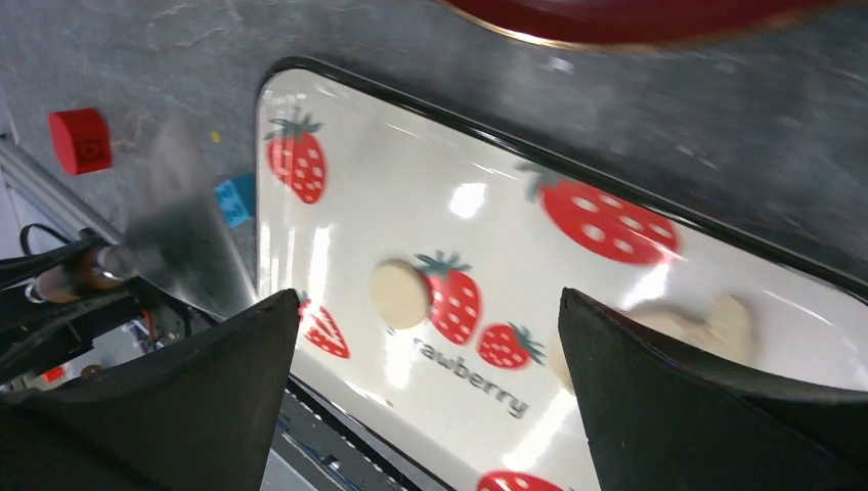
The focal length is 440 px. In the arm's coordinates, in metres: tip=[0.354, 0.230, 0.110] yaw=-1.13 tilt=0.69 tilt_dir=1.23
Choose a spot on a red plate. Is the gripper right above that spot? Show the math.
Red plate: at (573, 25)
Where the gripper would land: (527, 212)
Offset right in the picture: about 0.015 m
Offset up in the picture: about 0.087 m
Picture right, in the arm's axes = (cos(yaw), sin(yaw)) = (cos(-1.13), sin(-1.13)) = (0.427, -0.904)
Picture up, in the arm's axes = (-sin(yaw), cos(yaw)) = (0.904, 0.427)
Move = offset right * picture right + offset up * picture up = 0.015 * (0.427, -0.904) + 0.087 * (0.904, 0.427) = (0.085, 0.024) m
New position = tip + move = (0.354, 0.230) + (0.085, 0.024) = (0.439, 0.254) m
Distance to move = sqrt(0.085^2 + 0.024^2) = 0.088 m
Lined up (within 0.02 m)? 0.088 >= 0.02, so no
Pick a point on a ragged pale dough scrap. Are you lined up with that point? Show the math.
Ragged pale dough scrap: at (399, 285)
Where the gripper would land: (527, 212)
Offset right in the picture: about -0.083 m
Offset up in the picture: about -0.066 m
Picture right, in the arm's axes = (cos(yaw), sin(yaw)) = (cos(-1.13), sin(-1.13)) = (0.427, -0.904)
Picture up, in the arm's axes = (-sin(yaw), cos(yaw)) = (0.904, 0.427)
Move = offset right * picture right + offset up * picture up = -0.083 * (0.427, -0.904) + (-0.066) * (0.904, 0.427) = (-0.095, 0.047) m
New position = tip + move = (0.354, 0.230) + (-0.095, 0.047) = (0.259, 0.277) m
Distance to move = sqrt((-0.095)^2 + 0.047^2) = 0.106 m
Lined up (within 0.02 m)? 0.106 >= 0.02, so no
